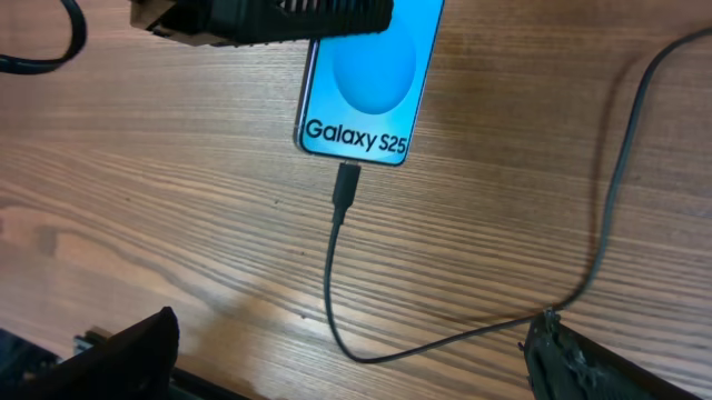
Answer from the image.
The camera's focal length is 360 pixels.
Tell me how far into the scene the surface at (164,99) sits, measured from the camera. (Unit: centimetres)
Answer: Looks like 37.6 cm.
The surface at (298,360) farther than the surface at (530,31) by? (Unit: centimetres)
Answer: The surface at (298,360) sits 10.0 cm further back.
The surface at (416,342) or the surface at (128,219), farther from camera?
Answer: The surface at (128,219) is further.
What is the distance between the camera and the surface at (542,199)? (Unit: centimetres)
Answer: I'd estimate 25.4 cm.
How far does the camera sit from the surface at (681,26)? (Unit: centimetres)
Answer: About 21.7 cm from the camera.
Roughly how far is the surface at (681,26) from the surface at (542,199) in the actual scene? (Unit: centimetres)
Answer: Just about 12.9 cm.
